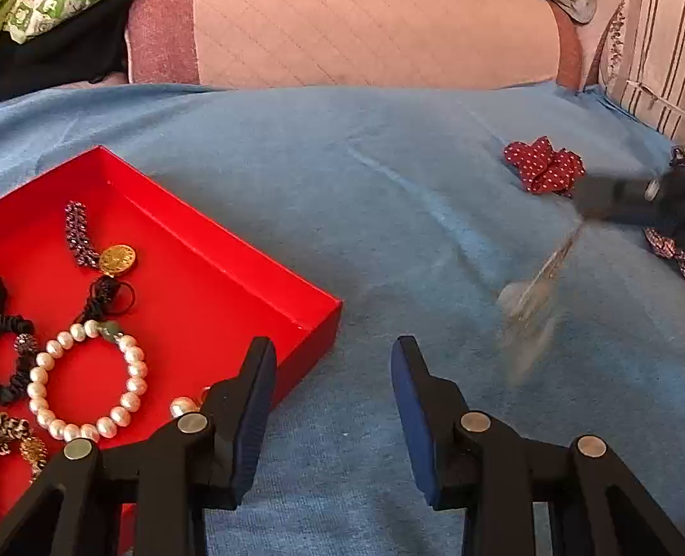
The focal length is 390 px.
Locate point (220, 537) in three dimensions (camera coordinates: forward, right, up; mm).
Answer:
(130, -49, -107)

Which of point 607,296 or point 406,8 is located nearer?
point 607,296

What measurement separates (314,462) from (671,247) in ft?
1.162

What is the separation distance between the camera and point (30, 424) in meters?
0.137

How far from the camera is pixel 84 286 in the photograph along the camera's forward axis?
20.3cm

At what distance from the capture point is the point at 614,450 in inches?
6.55

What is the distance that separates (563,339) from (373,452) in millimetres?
143

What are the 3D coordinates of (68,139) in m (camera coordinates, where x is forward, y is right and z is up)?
(0.321, -0.288, 0.140)

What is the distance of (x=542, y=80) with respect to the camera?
58.6 cm

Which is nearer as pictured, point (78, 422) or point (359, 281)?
point (78, 422)

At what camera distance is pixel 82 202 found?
0.252 m

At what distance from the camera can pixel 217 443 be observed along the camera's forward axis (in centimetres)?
7.3

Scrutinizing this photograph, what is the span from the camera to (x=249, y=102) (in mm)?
408

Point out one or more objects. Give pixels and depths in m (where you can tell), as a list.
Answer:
- gold pendant [118,261]: 0.216 m
- red dotted scrunchie [543,165]: 0.325 m
- blue sheet [403,216]: 0.289 m
- pearl bracelet [128,382]
- red tray [236,235]

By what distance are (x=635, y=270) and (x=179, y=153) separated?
42.1cm

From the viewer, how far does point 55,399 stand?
0.152m

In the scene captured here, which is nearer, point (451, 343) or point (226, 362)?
point (226, 362)

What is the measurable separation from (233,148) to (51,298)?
209 millimetres
